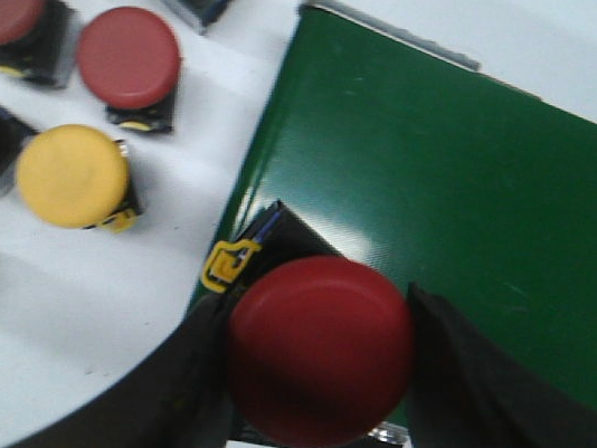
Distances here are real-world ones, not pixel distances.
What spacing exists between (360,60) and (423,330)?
141 mm

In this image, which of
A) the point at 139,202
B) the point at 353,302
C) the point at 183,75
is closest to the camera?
the point at 353,302

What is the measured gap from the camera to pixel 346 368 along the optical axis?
11.0cm

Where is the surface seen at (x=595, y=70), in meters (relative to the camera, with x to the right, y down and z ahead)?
(0.173, -0.089, 0.314)

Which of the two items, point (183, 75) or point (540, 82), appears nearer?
point (183, 75)

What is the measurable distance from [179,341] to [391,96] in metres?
0.158

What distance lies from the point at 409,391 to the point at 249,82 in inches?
8.08

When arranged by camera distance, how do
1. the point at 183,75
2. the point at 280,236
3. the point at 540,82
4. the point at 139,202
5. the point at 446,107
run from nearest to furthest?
the point at 280,236
the point at 446,107
the point at 139,202
the point at 183,75
the point at 540,82

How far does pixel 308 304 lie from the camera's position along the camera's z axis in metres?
0.110

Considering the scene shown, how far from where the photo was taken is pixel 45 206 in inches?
8.10

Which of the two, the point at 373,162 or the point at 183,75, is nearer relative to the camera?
the point at 373,162

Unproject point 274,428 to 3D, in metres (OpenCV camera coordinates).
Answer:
(-0.005, 0.040, 0.111)

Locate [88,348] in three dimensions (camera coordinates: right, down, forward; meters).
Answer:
(-0.103, 0.061, 0.279)

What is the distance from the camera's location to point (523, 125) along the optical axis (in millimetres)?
234

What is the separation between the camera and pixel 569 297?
238 mm

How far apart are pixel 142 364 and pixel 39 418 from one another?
0.222m

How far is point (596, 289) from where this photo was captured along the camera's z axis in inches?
9.45

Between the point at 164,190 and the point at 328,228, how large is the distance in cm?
10.2

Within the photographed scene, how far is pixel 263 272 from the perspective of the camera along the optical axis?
146 mm

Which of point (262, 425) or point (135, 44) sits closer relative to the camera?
point (262, 425)

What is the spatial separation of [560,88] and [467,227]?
0.137 meters

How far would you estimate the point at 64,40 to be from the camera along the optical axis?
0.251 metres

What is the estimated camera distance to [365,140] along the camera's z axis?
0.737 ft
